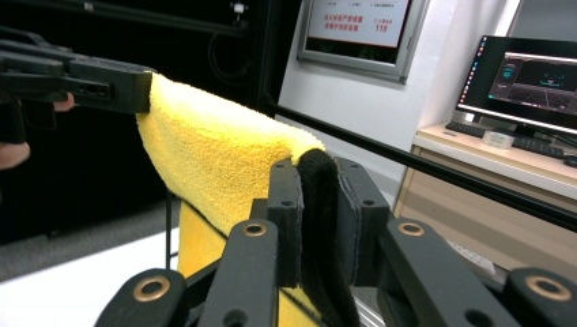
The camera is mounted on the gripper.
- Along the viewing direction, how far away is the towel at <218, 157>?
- Roughly 4.5 in
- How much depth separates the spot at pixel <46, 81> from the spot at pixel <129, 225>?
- Roughly 54.1 in
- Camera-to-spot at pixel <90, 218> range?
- Roughly 56.3 in
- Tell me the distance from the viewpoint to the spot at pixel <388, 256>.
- Roughly 2.6 in
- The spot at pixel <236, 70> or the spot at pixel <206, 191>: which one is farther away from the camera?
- The spot at pixel <236, 70>
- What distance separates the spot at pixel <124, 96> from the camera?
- Roughly 6.5 in
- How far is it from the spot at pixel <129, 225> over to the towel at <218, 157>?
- Roughly 65.1 in
